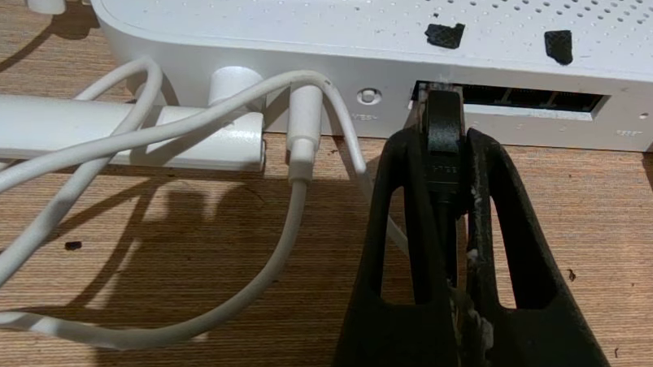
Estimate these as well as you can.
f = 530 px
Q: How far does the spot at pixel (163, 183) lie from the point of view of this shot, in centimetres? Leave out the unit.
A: 14.5
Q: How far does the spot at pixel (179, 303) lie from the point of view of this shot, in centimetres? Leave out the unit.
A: 13.0
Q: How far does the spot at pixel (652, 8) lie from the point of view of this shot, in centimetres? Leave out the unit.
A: 14.4
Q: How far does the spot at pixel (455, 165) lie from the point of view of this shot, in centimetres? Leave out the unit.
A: 11.5
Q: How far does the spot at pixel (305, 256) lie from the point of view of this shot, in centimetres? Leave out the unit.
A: 13.7
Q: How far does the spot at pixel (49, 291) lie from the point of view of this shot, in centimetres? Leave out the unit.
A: 13.0
